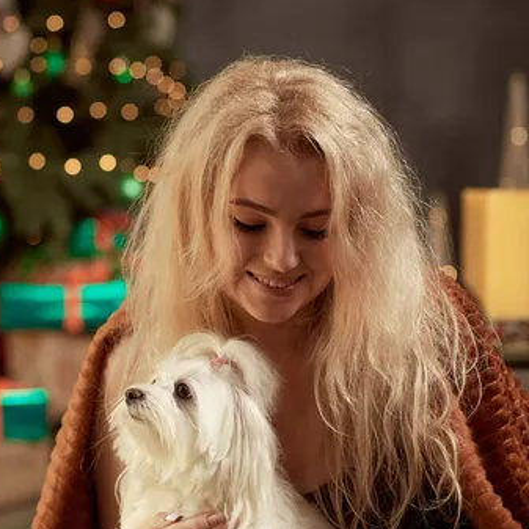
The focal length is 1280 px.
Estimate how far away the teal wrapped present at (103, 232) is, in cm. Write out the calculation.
Edge pixels: (69, 241), (129, 230)
Actual size ≈ 24.9 cm
Size in the image = √((129 - 69)² + (241 - 230)²) = 61 px
Depth = focal length × actual size / size in the image = 1280 × 24.9 / 61 = 522.5 cm
